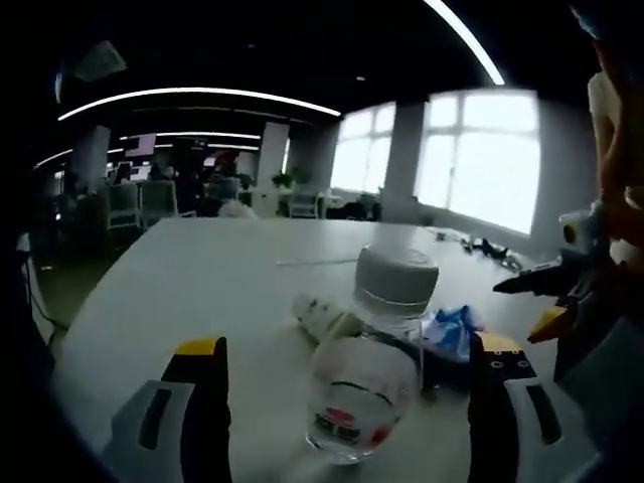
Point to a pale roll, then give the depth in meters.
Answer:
(324, 314), 0.237 meters

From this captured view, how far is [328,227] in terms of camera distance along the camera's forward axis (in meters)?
0.985

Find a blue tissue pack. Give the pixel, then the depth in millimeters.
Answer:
(455, 327), 207 millimeters

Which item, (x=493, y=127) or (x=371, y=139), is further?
(x=371, y=139)

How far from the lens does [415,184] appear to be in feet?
9.449

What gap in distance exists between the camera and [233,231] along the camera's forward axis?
2.251ft

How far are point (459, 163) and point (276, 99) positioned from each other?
3.301 meters

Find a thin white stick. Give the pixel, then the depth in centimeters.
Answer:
[317,263], 54.2 centimeters

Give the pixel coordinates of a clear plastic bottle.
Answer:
(364, 377)

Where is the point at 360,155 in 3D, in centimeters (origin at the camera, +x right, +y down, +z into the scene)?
(34.1, -177.4, 385.1)

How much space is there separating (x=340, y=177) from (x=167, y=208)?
346.3cm

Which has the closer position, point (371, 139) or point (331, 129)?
point (371, 139)

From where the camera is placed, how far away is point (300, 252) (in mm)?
608

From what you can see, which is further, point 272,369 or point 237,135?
point 237,135

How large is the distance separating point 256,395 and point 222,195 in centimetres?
297.6

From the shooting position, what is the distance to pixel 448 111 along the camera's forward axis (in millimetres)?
2257

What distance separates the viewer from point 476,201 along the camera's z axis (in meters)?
2.150

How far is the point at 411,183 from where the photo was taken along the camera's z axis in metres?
2.942

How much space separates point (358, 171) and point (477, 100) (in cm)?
254.9

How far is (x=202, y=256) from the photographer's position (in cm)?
44.8

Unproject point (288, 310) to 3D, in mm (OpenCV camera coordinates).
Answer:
(-87, 100, 323)

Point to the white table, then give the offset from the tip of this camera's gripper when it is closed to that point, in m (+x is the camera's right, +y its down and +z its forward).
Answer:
[201, 281], offset (-0.269, 0.014, 0.218)
